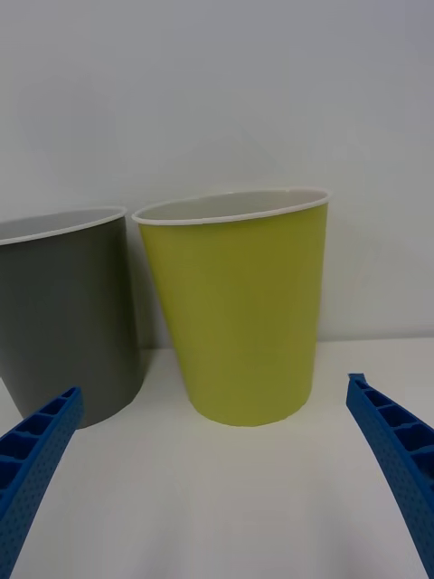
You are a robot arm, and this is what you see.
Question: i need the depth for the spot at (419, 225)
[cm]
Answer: Looks like 45.3 centimetres.

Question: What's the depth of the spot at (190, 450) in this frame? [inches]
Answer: 14.2 inches or so.

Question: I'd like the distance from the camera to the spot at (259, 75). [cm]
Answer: Around 39.9 centimetres.

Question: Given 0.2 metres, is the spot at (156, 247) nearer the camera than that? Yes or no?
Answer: no

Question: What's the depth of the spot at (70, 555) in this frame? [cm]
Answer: Its depth is about 27.4 centimetres.

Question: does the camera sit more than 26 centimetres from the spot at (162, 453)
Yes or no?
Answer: yes

